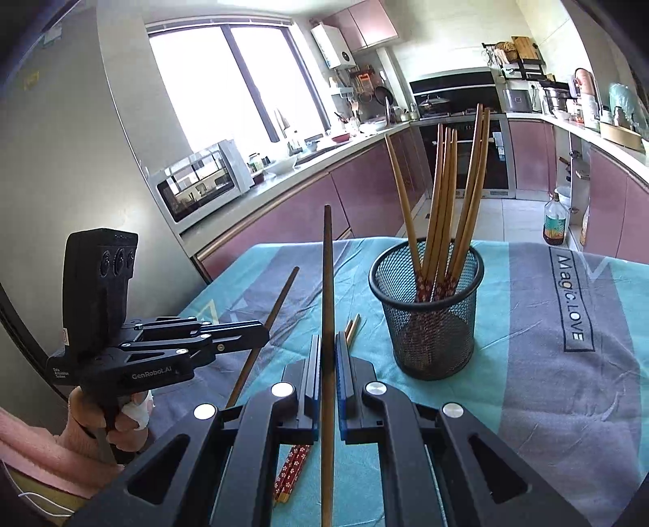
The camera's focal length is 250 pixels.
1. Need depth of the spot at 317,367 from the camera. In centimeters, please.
9.1 centimeters.
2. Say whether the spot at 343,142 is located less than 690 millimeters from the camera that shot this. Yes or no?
No.
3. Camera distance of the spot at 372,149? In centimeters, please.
139.5 centimeters.
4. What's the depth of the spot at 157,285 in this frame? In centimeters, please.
49.6 centimeters.
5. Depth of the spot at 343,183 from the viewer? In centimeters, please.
118.1 centimeters.
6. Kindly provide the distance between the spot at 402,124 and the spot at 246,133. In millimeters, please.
1271 millimeters.
